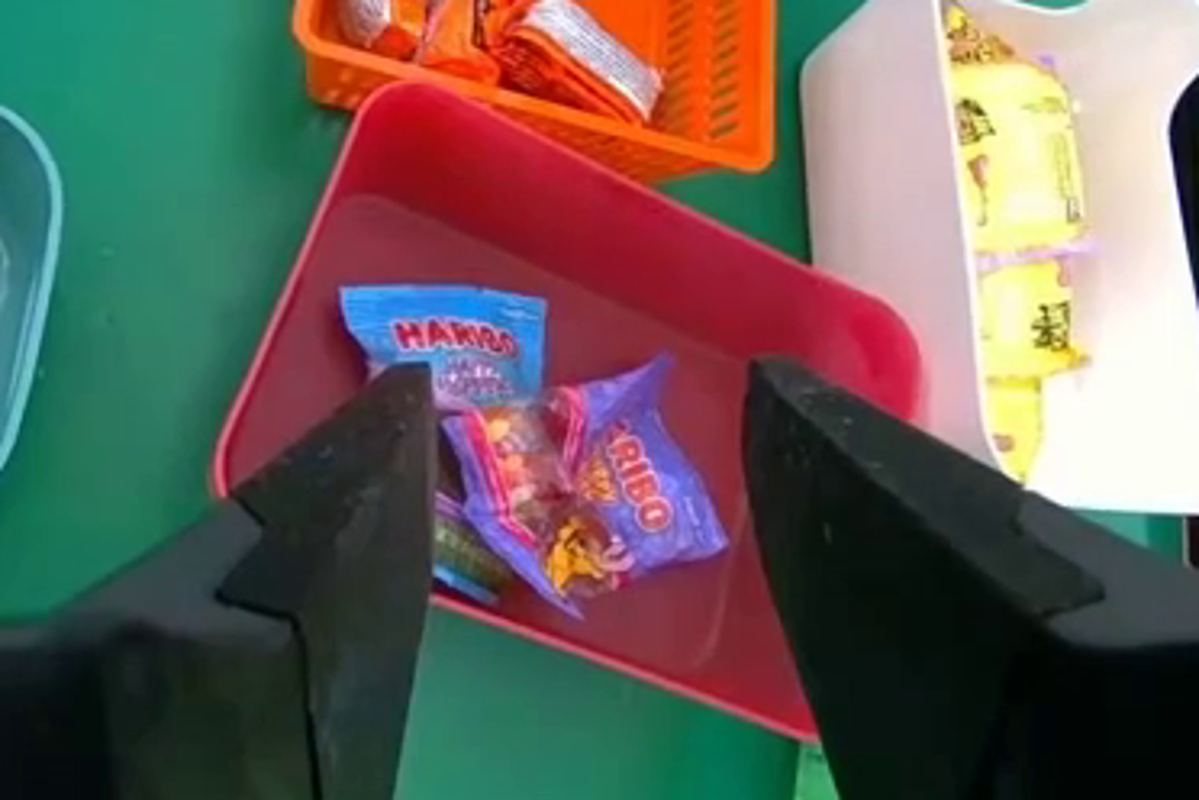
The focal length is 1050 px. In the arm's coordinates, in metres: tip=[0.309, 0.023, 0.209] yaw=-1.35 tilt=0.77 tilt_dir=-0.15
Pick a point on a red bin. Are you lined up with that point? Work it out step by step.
Red bin: pixel (427, 191)
Going straight down, the gripper lands at: (271, 553)
Error right in the picture ≈ 0.038 m
Error up in the picture ≈ 0.108 m
Picture right, in the arm's axes = (cos(yaw), sin(yaw)) = (cos(-1.35), sin(-1.35)) = (0.219, -0.976)
Picture up, in the arm's axes = (-sin(yaw), cos(yaw)) = (0.976, 0.219)
Move = error right × picture right + error up × picture up = 0.038 × (0.219, -0.976) + 0.108 × (0.976, 0.219) = (0.114, -0.013) m
Goal = tip + move = (0.309, 0.023) + (0.114, -0.013) = (0.423, 0.010) m
Distance to move = √(0.114² + (-0.013)²) = 0.115 m
Lined up (within 0.02 m)? 0.115 ≥ 0.02, so no
